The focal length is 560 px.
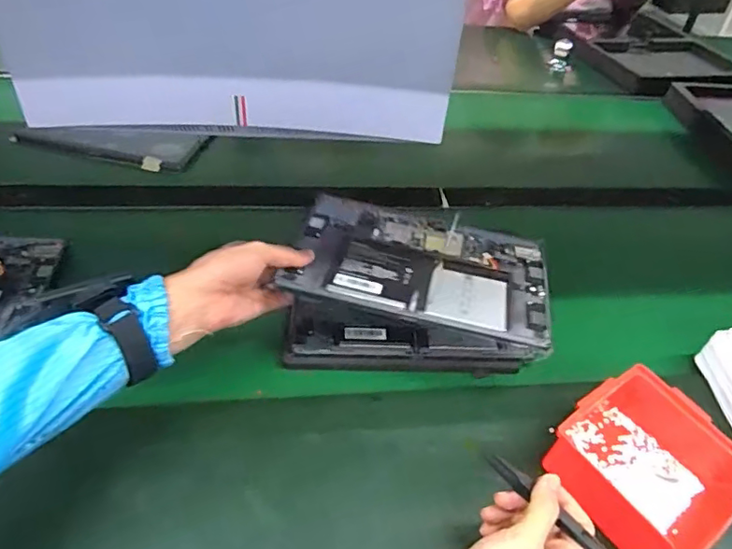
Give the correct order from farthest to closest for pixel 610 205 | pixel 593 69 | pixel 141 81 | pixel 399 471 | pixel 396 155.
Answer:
pixel 593 69 > pixel 396 155 > pixel 610 205 > pixel 141 81 > pixel 399 471

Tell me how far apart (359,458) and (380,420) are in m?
0.043

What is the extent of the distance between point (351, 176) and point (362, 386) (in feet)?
1.440

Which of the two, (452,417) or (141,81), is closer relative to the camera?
(452,417)

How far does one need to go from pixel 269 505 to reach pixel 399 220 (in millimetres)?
320

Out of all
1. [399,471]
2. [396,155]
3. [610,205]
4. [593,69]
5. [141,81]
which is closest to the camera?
[399,471]

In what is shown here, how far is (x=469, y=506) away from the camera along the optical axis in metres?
0.460

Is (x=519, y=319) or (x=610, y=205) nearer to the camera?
(x=519, y=319)

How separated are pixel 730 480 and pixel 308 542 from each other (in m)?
0.362

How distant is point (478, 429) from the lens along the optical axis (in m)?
0.514

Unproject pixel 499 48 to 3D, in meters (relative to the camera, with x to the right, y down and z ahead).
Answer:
(0.320, -0.542, 1.331)

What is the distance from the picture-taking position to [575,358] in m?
0.591

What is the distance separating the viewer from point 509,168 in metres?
0.902

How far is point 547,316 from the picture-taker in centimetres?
51.9

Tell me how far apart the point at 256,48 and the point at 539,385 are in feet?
1.498

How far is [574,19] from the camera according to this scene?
1421 millimetres

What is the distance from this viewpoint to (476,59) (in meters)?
1.202

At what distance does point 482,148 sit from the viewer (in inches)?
36.30

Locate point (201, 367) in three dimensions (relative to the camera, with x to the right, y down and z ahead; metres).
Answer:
(-0.158, 0.090, 0.543)

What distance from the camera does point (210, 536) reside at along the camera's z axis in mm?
438

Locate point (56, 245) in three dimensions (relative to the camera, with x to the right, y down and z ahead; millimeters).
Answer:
(-353, -34, 651)

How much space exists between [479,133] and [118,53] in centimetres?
57.1

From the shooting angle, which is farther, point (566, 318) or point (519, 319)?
point (566, 318)
